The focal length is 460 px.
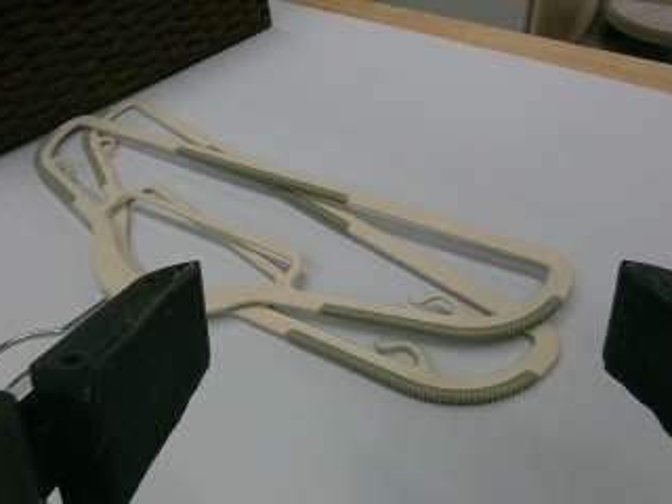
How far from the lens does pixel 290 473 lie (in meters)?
0.19

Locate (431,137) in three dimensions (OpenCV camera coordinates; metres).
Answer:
(0.072, -0.086, 0.338)

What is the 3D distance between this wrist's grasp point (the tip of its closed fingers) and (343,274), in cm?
14.7

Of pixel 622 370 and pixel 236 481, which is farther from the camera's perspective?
pixel 236 481

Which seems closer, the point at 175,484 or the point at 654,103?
the point at 175,484

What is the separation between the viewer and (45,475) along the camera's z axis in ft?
0.20

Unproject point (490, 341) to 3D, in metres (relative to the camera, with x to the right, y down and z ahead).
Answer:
(0.075, 0.043, 0.216)

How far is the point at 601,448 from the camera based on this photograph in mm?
177

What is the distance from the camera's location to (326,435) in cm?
19.7

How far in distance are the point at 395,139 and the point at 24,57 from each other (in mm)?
298

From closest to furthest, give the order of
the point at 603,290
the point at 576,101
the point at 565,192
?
the point at 603,290 < the point at 565,192 < the point at 576,101

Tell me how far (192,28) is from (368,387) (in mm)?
403

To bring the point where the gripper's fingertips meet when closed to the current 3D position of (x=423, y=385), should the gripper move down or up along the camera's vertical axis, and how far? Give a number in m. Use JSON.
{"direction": "down", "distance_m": 0.054}

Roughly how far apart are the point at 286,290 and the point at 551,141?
0.22 m

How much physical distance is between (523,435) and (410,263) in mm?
106

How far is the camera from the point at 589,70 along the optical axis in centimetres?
41.5

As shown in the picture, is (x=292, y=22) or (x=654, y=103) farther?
(x=292, y=22)

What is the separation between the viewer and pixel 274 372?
22.1 cm

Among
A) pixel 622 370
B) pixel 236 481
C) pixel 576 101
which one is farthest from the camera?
pixel 576 101

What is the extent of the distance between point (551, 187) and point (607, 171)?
43mm

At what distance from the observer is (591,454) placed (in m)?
0.18

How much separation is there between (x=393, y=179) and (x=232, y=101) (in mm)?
186

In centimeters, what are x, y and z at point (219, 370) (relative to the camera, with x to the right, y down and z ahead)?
(-5.6, 5.8, 22.7)

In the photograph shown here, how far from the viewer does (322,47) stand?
0.47m

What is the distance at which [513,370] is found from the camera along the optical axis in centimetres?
20.4

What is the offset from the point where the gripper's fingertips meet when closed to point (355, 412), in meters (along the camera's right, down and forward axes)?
(-0.007, 0.065, 0.091)

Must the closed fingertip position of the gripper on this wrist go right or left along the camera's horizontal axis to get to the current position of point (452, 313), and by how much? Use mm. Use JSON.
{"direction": "right", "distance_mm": 43}
